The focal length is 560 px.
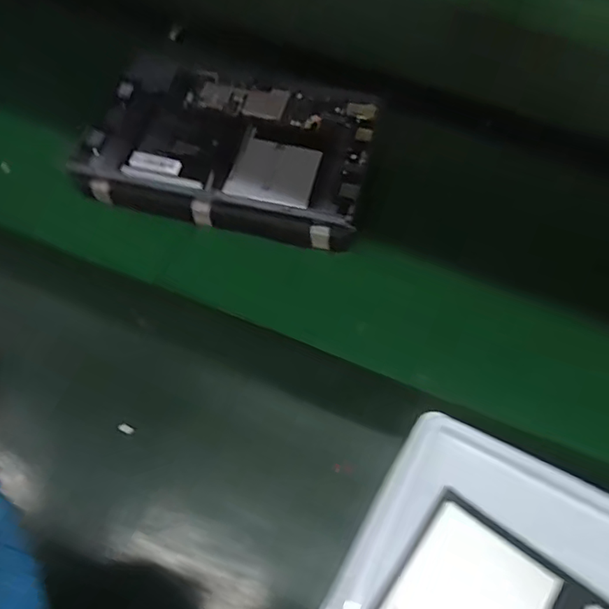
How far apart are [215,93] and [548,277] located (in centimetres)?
37.5

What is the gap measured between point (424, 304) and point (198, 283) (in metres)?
0.233

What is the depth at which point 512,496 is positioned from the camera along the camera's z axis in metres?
0.352

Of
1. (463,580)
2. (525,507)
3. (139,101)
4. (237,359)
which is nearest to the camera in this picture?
(463,580)

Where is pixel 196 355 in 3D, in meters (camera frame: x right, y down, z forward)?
(-0.088, 0.041, 0.454)

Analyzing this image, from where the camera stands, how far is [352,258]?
1.850ft

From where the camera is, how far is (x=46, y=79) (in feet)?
2.134

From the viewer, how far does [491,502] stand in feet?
1.136

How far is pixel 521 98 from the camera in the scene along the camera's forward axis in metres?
0.543

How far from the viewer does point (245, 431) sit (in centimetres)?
46.6

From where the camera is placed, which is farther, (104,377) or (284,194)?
(284,194)

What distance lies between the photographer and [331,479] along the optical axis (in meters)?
0.484

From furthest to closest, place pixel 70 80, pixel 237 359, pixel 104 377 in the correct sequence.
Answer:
1. pixel 70 80
2. pixel 237 359
3. pixel 104 377

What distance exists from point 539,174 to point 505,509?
0.347m

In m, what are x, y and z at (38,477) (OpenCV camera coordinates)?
(-0.180, 0.117, 0.381)

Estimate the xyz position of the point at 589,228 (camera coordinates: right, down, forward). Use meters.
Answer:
(0.278, -0.074, 0.542)

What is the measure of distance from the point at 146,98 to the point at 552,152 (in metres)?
0.397

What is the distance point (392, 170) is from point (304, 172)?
0.110 m

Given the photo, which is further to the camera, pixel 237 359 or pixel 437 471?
pixel 237 359

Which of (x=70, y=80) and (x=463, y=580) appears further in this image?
(x=70, y=80)

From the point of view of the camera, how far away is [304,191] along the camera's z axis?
1.581ft

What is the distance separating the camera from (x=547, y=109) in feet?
1.784

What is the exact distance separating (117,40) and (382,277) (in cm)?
45.1
